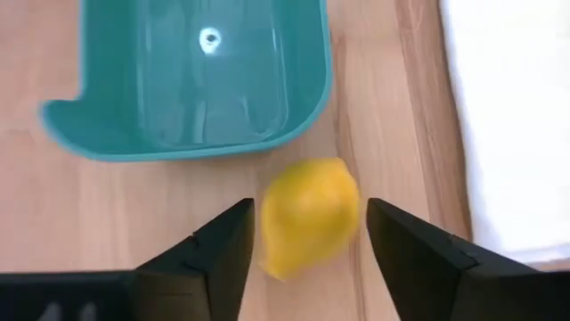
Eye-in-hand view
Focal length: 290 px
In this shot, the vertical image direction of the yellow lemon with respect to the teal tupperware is down.
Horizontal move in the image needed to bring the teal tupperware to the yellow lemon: right.
